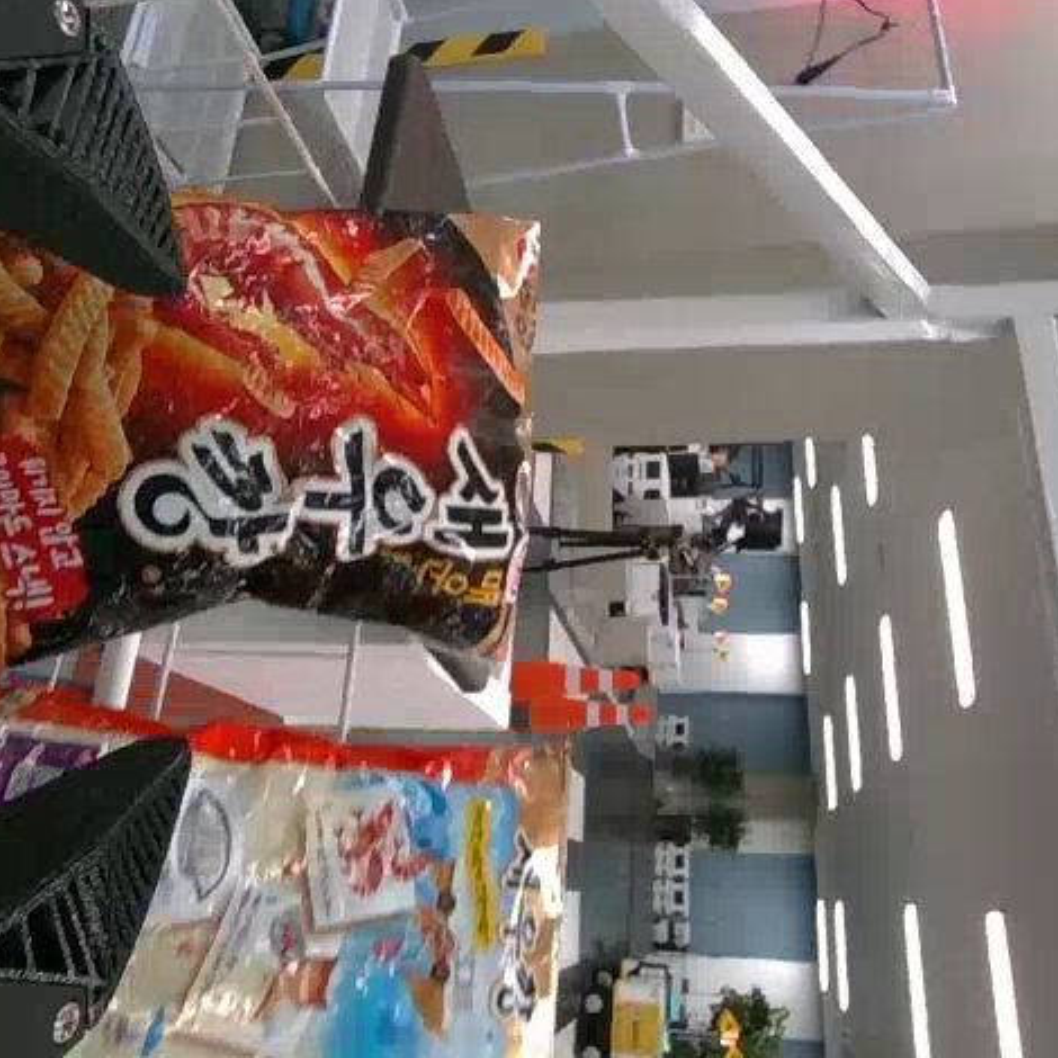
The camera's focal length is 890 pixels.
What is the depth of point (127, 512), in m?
0.25
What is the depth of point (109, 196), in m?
0.13
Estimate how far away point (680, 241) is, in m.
1.82
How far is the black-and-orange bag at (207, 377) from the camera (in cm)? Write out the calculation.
True span ≈ 11.8 cm
Edge pixels: (197, 610), (215, 201)
Span in the image = √((215 - 197)² + (610 - 201)²) = 409 px
Depth = focal length × true span / span in the image = 890 × 11.8 / 409 = 25.7 cm
